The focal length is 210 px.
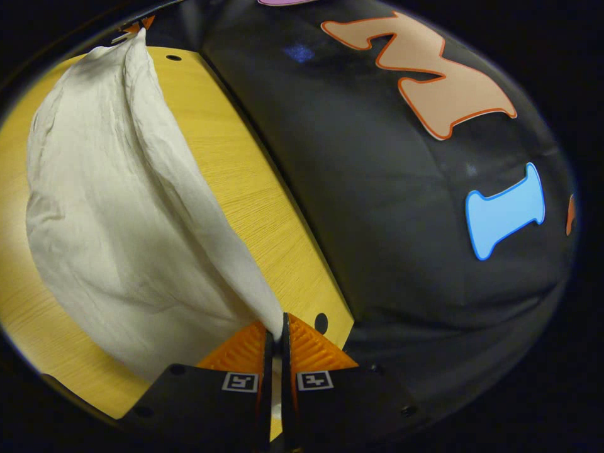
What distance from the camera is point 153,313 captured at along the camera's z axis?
0.344 ft

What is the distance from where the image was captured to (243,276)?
0.11 metres

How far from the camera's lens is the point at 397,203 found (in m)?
0.40

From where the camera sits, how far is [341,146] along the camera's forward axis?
394 mm

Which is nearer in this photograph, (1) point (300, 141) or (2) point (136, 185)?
(2) point (136, 185)

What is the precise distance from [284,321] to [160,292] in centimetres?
9.6

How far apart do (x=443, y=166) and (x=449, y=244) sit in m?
0.19

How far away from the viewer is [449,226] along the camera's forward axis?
0.36m

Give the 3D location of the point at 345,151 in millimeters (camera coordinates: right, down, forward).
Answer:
(96, -179, 396)

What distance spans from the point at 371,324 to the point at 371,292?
0.15 metres

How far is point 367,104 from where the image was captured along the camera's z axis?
34.5 centimetres

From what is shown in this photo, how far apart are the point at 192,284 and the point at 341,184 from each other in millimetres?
369

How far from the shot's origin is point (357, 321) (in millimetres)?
556

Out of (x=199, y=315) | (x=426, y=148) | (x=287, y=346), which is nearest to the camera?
(x=287, y=346)

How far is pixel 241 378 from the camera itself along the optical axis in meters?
0.05

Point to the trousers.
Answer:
(111, 214)

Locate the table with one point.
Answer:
(250, 189)

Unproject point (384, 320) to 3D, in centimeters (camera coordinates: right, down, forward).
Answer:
(25.8, 31.5, 51.5)

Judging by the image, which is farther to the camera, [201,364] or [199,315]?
[199,315]
